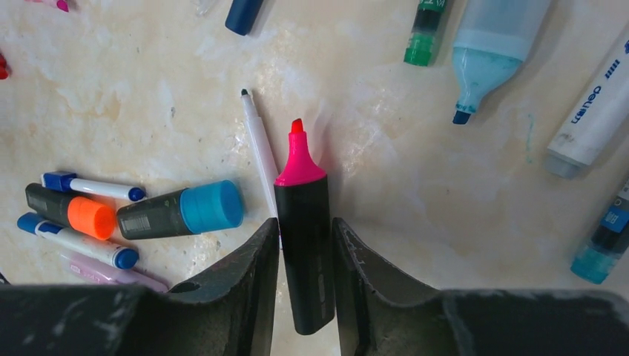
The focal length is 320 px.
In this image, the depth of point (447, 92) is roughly 124 mm.
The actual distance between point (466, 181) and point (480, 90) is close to 36 mm.
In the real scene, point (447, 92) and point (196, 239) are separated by 165 mm, point to point.
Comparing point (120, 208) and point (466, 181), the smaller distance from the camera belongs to point (466, 181).
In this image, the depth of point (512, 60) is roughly 103 mm.
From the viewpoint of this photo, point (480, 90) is 110 mm away.
